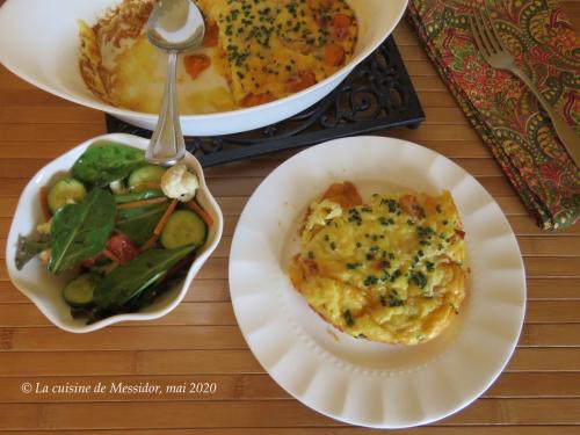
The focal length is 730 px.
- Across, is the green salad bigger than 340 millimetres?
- No
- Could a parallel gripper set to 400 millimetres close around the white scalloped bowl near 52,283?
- Yes
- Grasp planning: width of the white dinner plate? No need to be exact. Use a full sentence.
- For the white dinner plate, the width is 229 millimetres.
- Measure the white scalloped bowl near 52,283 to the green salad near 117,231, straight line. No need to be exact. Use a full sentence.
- The Euclidean distance from the white scalloped bowl near 52,283 to the green salad near 117,231 measures 57 millimetres.
